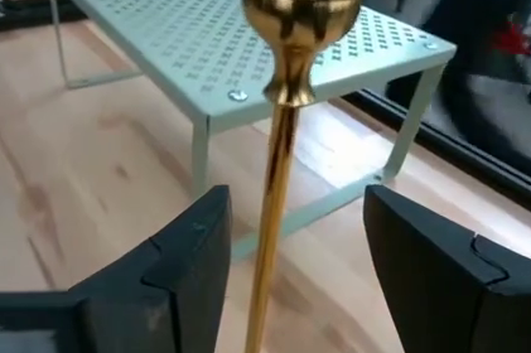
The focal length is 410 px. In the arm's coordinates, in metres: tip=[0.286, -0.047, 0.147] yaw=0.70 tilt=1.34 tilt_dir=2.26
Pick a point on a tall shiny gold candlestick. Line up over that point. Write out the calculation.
Tall shiny gold candlestick: at (276, 153)
Where the gripper would land: (308, 207)
Error right in the picture ≈ -0.009 m
Error up in the picture ≈ 0.005 m
Picture right, in the arm's axes = (cos(yaw), sin(yaw)) = (cos(0.70), sin(0.70)) = (0.765, 0.644)
Picture up, in the arm's axes = (-sin(yaw), cos(yaw)) = (-0.644, 0.765)
Move = error right × picture right + error up × picture up = -0.009 × (0.765, 0.644) + 0.005 × (-0.644, 0.765) = (-0.010, -0.002) m
Target = tip + move = (0.286, -0.047) + (-0.010, -0.002) = (0.276, -0.049) m
Distance to move = √((-0.010)² + (-0.002)²) = 0.010 m
Already lined up (within 0.02 m)? 0.010 < 0.02, so yes
